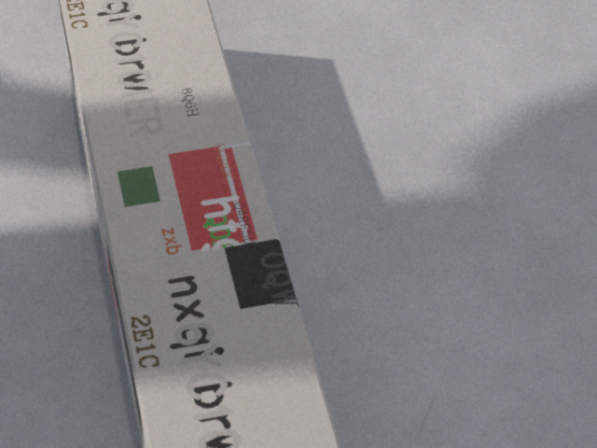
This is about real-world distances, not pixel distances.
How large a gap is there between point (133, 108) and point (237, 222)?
0.054 metres

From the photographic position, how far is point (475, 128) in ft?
1.606

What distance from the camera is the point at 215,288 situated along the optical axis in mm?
396

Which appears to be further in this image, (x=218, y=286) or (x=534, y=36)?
(x=534, y=36)

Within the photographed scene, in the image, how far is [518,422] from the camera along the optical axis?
1.360ft

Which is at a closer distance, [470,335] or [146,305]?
[146,305]

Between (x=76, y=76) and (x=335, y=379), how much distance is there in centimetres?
11.9

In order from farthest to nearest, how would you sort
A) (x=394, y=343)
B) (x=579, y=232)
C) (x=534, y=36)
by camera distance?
(x=534, y=36) > (x=579, y=232) > (x=394, y=343)

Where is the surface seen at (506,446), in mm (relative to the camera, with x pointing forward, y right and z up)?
(409, 57, -60)

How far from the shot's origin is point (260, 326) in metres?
0.389

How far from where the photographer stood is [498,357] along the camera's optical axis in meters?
0.429

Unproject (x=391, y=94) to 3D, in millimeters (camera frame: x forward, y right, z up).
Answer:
(499, 31, 43)

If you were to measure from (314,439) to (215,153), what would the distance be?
0.327 feet

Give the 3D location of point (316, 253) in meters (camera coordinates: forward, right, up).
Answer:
(0.454, 0.005, -0.009)

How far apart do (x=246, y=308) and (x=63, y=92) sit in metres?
0.140

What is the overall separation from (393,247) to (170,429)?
11.5 cm

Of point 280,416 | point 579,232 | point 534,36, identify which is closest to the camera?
point 280,416

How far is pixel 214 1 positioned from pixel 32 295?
0.141 metres

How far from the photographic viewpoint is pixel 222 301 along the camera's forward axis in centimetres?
39.4

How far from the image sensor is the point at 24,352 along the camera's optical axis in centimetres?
42.8

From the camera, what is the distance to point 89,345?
43.0 centimetres

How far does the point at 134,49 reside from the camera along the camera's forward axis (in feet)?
1.501
